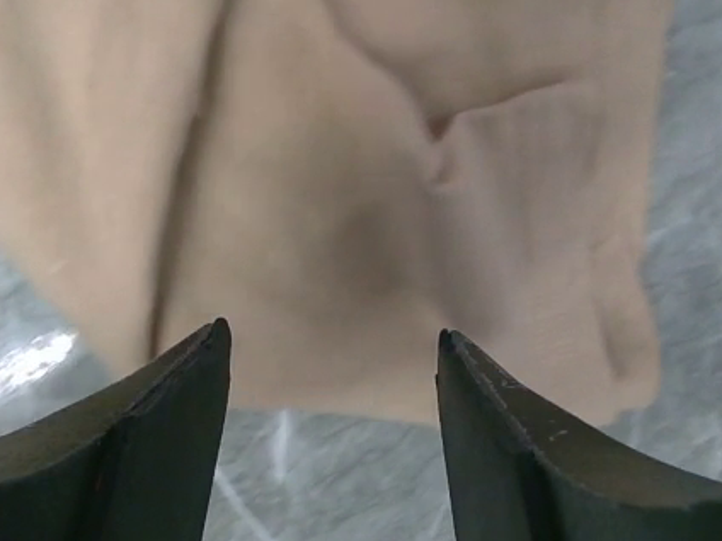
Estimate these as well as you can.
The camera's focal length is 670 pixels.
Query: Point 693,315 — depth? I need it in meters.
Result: approximately 0.229 meters
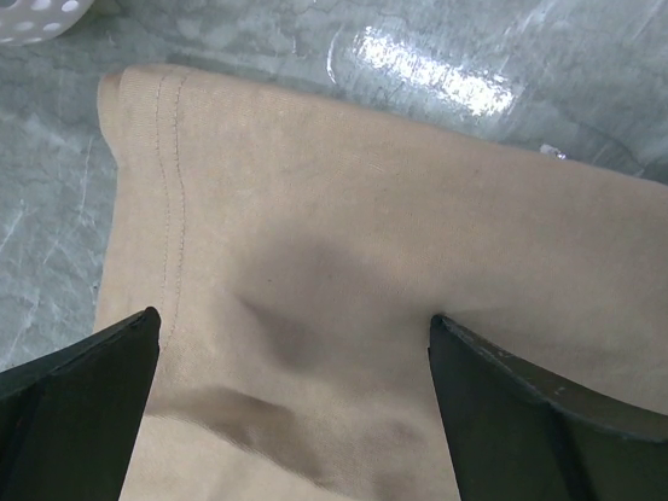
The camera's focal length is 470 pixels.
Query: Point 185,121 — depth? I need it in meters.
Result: approximately 0.166 meters
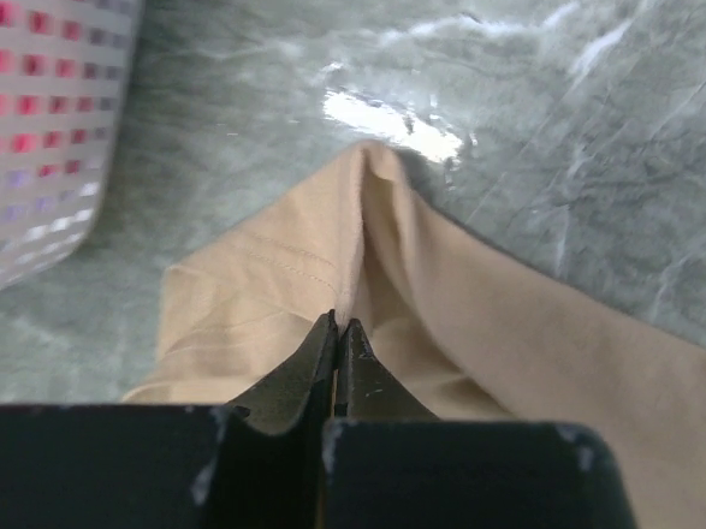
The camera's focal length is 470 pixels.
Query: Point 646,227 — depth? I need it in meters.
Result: approximately 0.149 meters
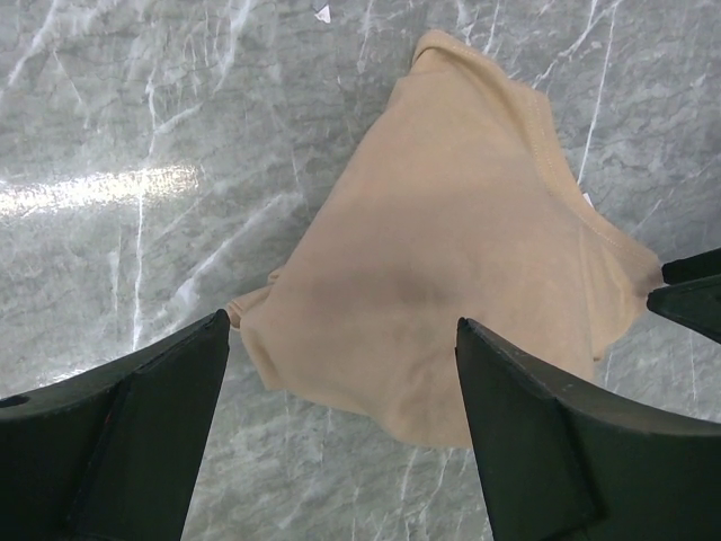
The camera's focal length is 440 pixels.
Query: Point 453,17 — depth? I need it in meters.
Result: approximately 0.288 meters
